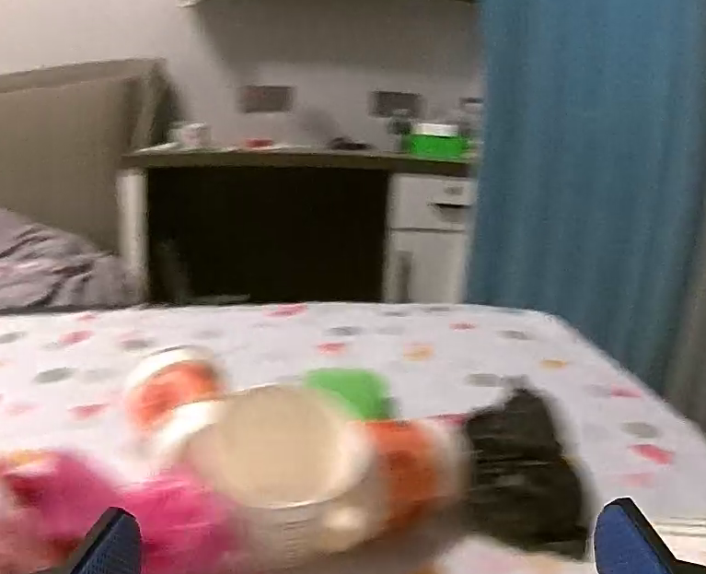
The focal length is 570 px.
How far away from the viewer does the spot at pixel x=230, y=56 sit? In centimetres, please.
about 182.8 centimetres

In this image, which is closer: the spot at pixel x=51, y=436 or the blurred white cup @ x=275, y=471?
the blurred white cup @ x=275, y=471

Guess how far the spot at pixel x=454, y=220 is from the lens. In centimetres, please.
about 148.9 centimetres

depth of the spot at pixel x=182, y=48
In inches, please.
about 70.5 inches

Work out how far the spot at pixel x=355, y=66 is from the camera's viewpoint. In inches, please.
about 74.9 inches

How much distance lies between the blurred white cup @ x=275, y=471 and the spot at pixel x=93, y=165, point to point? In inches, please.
about 63.4 inches

